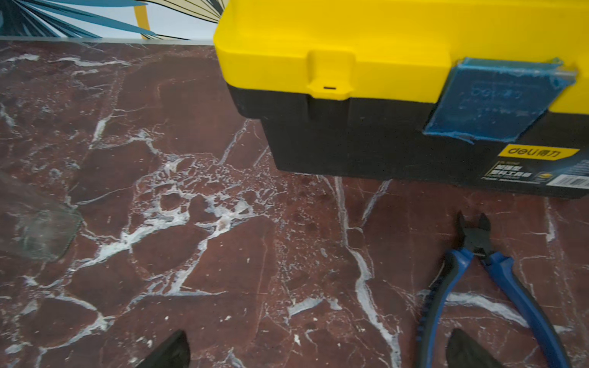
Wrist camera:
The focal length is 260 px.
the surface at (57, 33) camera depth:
49.4 cm
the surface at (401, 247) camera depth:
25.1 cm
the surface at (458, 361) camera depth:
8.1 cm
